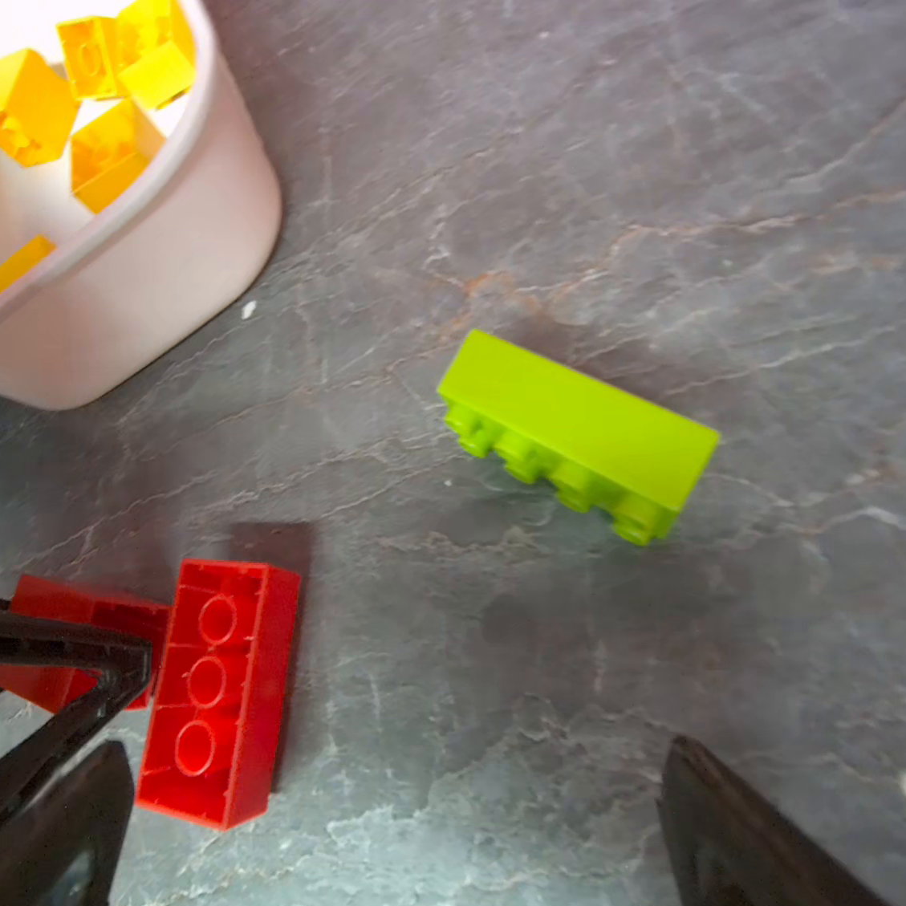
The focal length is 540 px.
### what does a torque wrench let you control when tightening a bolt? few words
The tightening torque applied

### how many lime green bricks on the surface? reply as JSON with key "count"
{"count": 1}

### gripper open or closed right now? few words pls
It's open

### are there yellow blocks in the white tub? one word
Yes

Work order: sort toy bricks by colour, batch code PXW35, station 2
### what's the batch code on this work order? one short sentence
The batch code is PXW35.

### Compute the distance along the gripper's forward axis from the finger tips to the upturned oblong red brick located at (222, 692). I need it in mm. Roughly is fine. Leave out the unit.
48

